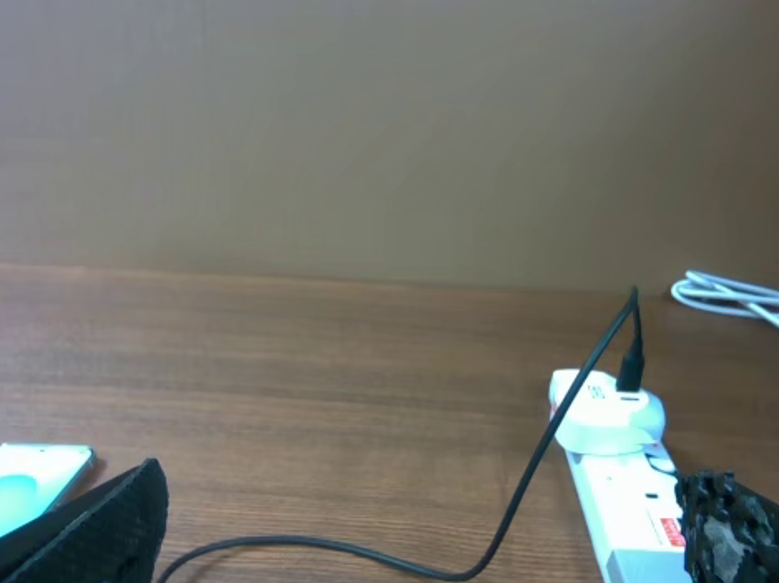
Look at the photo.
right of the claw: the phone? Yes or no?

no

Would the hand remain short of the phone following a 4 in forward move along its axis? Yes or no?

yes

